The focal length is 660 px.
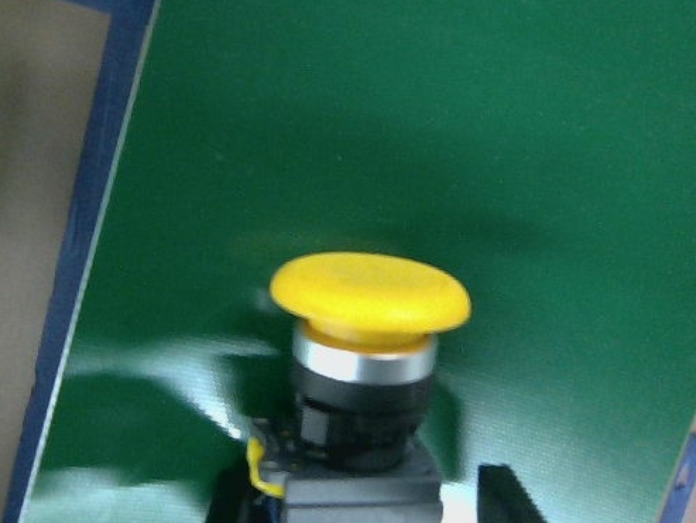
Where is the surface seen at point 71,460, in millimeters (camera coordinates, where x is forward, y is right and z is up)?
(139, -60, -43)

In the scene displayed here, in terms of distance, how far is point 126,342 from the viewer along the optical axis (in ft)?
0.451

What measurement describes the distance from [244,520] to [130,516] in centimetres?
3.2

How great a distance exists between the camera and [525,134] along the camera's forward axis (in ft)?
0.489

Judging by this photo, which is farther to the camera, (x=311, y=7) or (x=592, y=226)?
(x=592, y=226)

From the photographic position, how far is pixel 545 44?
0.147 metres

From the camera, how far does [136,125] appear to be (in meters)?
0.130

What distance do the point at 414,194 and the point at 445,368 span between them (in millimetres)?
41

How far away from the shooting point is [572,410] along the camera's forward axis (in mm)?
162

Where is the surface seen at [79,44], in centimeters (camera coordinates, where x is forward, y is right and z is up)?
(18.7, -7.8, 6.3)

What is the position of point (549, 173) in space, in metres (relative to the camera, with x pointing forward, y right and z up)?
(0.152, 0.046, 0.020)

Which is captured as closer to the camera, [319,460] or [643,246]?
[319,460]

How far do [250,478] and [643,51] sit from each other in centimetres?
13.0

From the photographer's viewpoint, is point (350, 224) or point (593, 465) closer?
point (350, 224)

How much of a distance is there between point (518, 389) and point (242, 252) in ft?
0.241

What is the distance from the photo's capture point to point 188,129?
0.436 ft

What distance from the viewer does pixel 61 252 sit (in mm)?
195

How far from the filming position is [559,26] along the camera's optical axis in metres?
0.147

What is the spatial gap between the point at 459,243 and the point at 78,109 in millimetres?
119

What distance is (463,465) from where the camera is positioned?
0.519 ft
